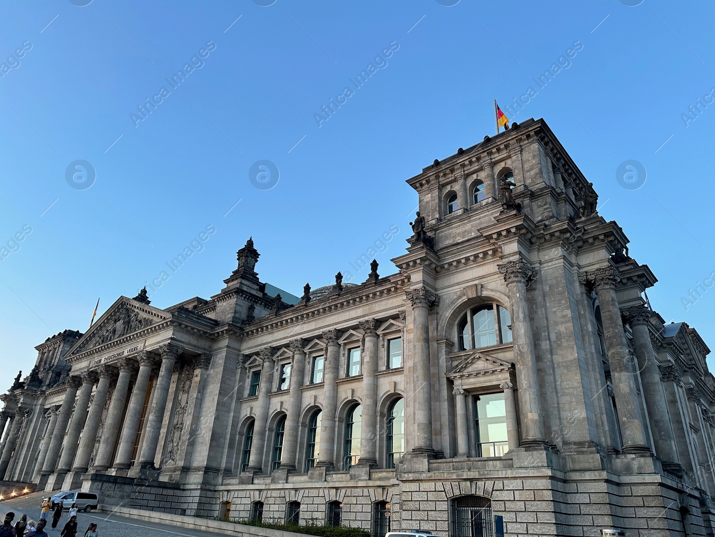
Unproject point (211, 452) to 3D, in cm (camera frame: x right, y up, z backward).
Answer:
(-1102, -1393, -3883)

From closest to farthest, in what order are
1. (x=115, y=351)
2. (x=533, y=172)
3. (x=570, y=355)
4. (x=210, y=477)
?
(x=570, y=355) < (x=533, y=172) < (x=210, y=477) < (x=115, y=351)

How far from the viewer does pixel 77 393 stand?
54.8 meters

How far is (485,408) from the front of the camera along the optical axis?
2715 cm

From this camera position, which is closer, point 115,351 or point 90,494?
point 90,494

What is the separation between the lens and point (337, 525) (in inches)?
1180

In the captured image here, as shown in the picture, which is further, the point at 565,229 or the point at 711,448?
the point at 711,448

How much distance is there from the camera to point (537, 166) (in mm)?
31415

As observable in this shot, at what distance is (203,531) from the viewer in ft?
88.6

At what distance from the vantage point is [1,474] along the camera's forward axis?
215 ft

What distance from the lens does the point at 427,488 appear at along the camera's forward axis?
81.8ft

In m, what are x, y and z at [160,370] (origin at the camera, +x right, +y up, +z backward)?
(-16.43, -8.46, -42.77)

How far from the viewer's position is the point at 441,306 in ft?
99.8

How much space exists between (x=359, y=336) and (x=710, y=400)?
42.5 meters

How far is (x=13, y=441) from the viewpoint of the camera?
6696 centimetres

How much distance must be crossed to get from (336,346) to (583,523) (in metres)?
19.6

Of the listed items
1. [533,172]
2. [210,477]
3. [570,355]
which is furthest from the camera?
[210,477]

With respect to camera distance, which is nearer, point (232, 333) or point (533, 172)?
point (533, 172)

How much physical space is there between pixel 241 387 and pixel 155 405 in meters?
6.63

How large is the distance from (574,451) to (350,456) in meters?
15.1

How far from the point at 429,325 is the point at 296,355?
12813 millimetres

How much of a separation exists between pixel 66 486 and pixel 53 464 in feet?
34.9

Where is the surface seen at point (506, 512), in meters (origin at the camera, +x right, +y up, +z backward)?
(6.43, -10.49, -22.13)
